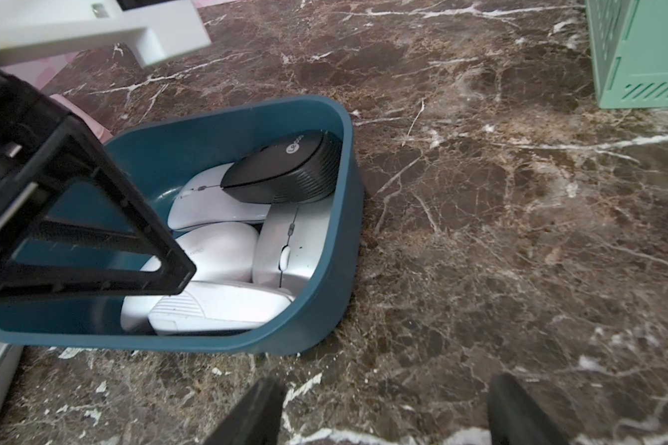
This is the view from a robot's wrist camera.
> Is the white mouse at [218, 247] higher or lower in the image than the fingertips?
higher
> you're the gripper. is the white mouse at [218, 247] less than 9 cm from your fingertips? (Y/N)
N
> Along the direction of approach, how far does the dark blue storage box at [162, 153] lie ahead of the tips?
roughly 22.1 cm
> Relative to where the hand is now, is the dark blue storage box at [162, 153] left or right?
left
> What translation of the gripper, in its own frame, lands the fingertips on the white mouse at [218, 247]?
left by 11.5 cm / down by 4.2 cm / forward by 13.5 cm
